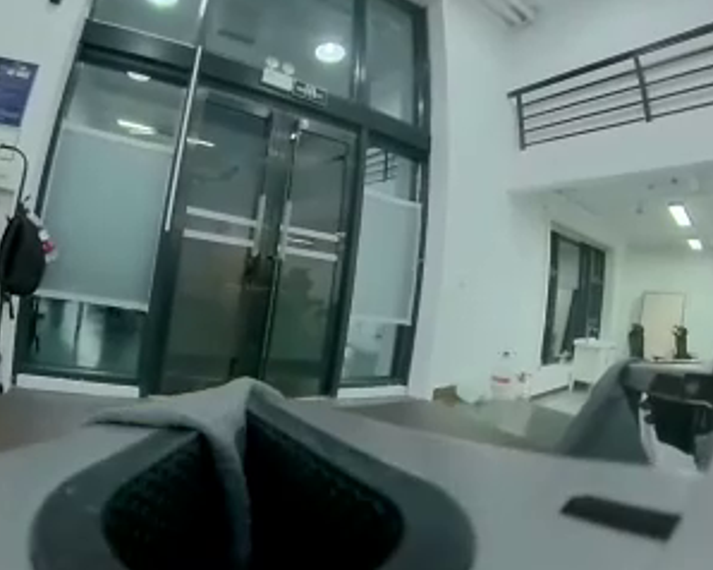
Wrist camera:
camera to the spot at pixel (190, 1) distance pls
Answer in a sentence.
The depth is 219 centimetres.
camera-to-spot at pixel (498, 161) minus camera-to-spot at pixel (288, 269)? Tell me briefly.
by 119 centimetres
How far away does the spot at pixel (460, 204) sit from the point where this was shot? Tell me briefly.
Close to 372 centimetres.
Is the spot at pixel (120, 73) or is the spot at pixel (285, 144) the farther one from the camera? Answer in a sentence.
It would be the spot at pixel (285, 144).
